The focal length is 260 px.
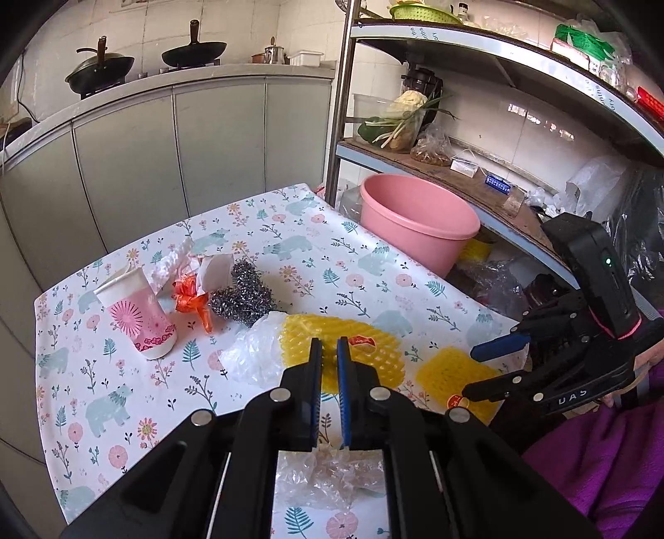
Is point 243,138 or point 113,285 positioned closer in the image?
point 113,285

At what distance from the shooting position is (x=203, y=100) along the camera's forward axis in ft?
2.250

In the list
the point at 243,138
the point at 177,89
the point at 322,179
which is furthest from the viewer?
the point at 322,179

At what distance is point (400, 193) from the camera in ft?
1.663

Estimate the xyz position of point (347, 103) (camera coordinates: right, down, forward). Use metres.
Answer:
(0.052, -0.523, 0.614)

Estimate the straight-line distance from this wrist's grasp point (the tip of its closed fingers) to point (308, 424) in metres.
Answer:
0.062

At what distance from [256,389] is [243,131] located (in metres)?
1.042

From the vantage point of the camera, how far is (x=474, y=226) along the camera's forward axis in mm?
391

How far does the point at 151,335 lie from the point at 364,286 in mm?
228

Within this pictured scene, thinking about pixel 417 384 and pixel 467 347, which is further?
pixel 467 347

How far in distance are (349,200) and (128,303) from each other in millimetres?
693

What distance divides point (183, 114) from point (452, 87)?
0.984 meters

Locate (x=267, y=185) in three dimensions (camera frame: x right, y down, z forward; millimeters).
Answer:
(-304, -469, 1152)

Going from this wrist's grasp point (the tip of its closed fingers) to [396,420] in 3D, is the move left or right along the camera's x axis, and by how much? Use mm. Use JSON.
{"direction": "right", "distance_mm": 20}

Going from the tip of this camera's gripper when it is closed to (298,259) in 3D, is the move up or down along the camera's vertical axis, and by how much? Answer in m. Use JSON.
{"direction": "up", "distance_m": 0.062}

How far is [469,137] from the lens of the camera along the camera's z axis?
0.712m

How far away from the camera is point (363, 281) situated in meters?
0.298

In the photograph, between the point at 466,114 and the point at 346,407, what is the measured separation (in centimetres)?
99.9

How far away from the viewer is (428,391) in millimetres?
196

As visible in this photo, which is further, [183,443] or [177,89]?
[177,89]

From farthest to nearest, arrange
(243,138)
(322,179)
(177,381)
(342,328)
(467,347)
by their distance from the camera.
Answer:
1. (322,179)
2. (243,138)
3. (467,347)
4. (177,381)
5. (342,328)

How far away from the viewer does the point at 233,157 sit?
0.934m

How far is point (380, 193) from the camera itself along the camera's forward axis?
492 mm

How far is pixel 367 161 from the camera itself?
0.644 m

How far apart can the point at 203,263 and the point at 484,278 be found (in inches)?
30.43

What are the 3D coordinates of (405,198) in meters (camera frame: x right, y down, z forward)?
(0.163, -0.180, 0.514)

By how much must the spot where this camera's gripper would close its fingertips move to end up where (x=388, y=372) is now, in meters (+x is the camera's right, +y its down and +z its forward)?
(0.034, 0.018, 0.010)
